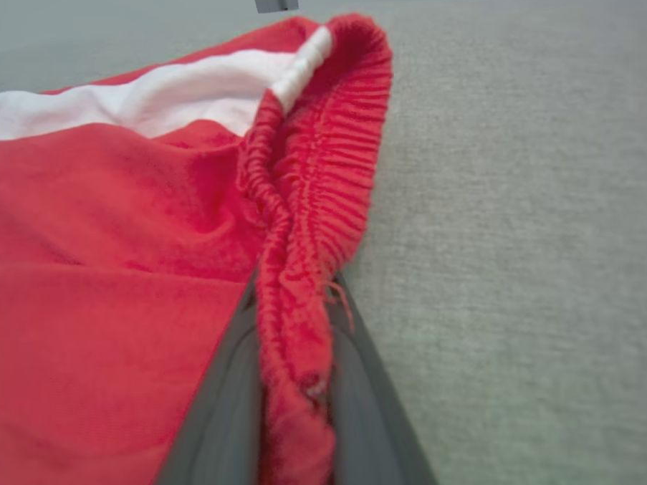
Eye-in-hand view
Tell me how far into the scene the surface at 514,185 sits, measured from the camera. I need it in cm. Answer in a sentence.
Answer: The surface at 514,185 has a depth from the camera of 11.8 centimeters.
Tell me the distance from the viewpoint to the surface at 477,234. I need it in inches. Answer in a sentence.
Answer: The estimated depth of the surface at 477,234 from the camera is 4.3 inches.
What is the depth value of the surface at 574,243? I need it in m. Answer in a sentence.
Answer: Measured from the camera, the surface at 574,243 is 0.105 meters away.
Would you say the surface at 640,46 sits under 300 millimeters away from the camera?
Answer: yes
